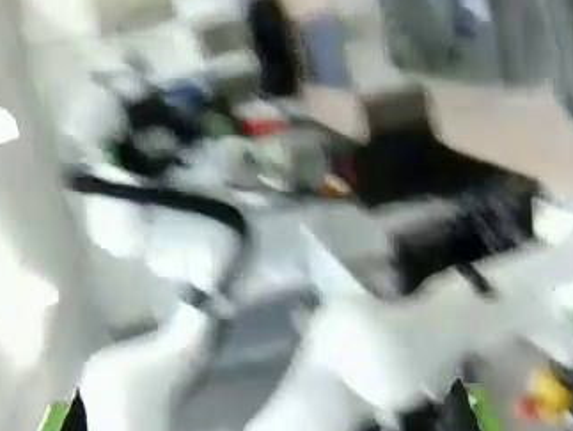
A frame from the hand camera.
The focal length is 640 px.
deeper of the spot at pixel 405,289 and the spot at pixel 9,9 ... The spot at pixel 9,9.
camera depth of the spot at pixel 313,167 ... 223 centimeters.
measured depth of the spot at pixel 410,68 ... 83 centimeters.
